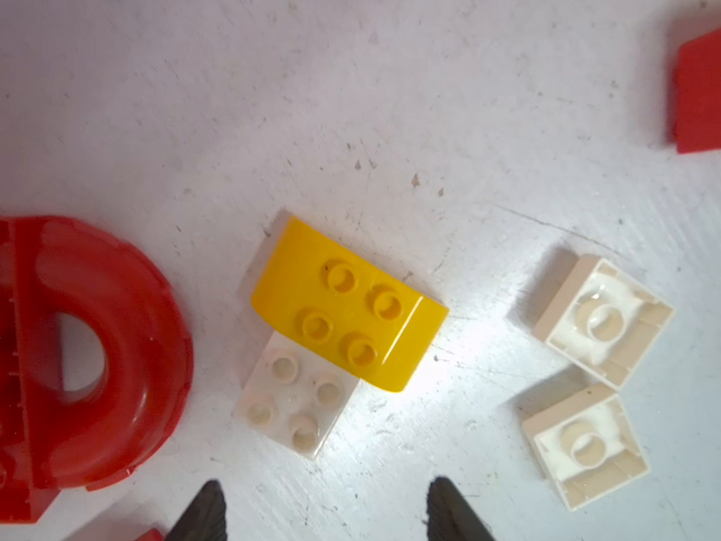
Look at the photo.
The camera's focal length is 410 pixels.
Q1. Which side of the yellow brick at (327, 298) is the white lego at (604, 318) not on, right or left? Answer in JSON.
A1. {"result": "left"}

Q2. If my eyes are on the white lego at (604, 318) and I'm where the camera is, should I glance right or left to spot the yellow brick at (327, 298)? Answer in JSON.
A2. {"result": "left"}

